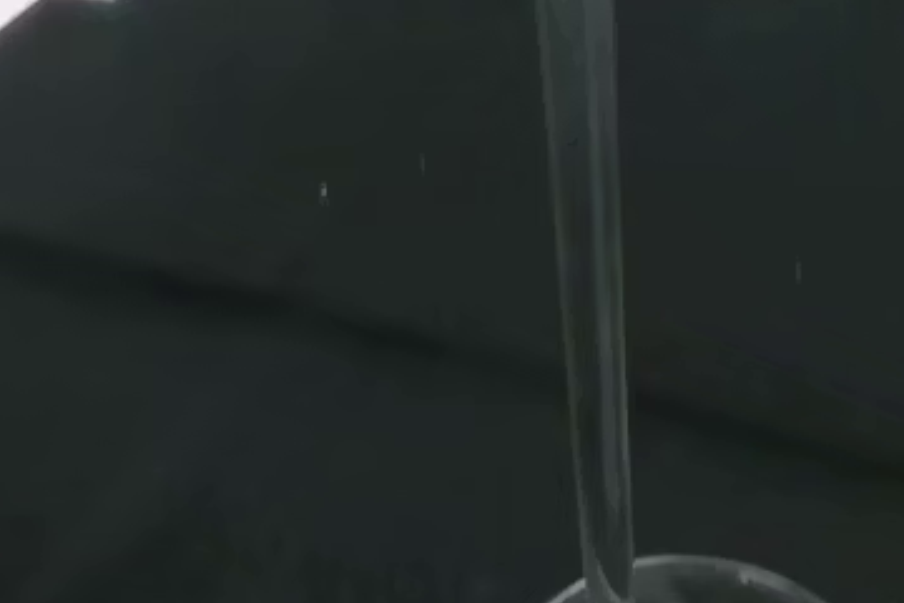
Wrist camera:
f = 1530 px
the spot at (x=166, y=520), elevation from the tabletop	0.0 centimeters.
